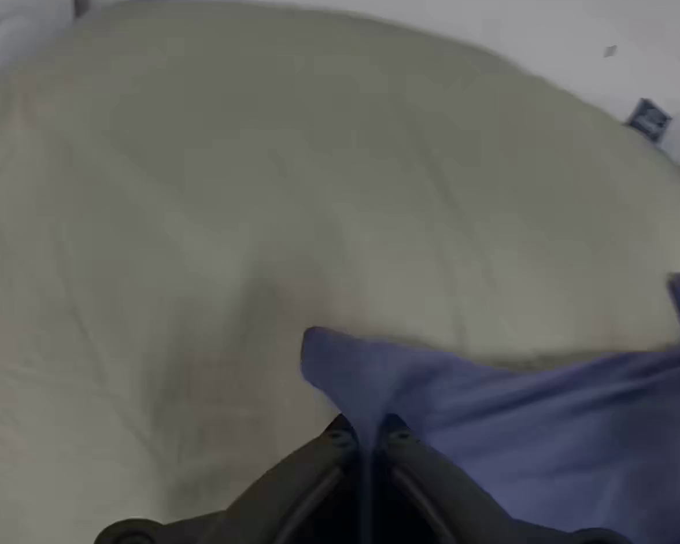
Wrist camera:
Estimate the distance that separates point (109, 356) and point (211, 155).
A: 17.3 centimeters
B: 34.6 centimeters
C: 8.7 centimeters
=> A
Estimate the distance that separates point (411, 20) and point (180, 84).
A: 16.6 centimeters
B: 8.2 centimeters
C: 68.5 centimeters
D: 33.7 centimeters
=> C
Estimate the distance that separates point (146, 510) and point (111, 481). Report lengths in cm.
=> 2.3 centimeters
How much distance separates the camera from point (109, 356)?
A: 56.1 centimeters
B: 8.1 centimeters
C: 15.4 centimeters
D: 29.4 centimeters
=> C
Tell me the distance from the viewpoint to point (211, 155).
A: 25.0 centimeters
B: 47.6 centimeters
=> A
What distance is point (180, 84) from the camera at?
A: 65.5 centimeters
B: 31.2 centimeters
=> B
